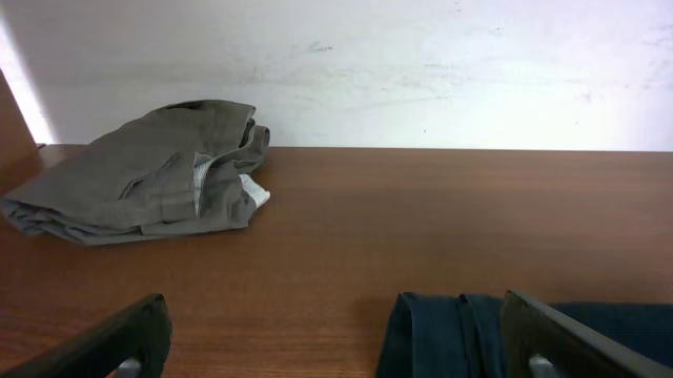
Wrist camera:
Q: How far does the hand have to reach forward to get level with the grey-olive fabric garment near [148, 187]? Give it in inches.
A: ~11 inches
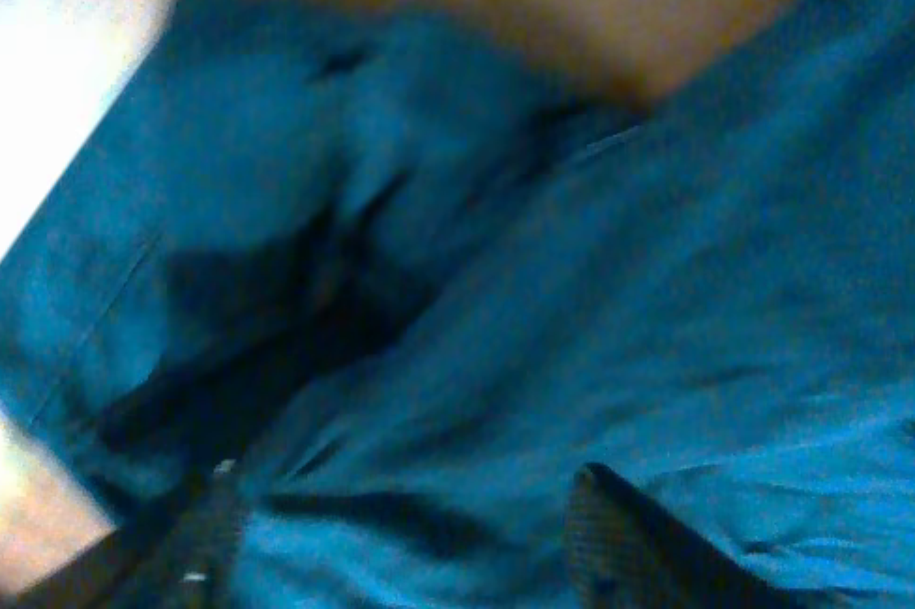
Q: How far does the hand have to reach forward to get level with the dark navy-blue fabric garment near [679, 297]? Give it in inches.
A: ~3 inches
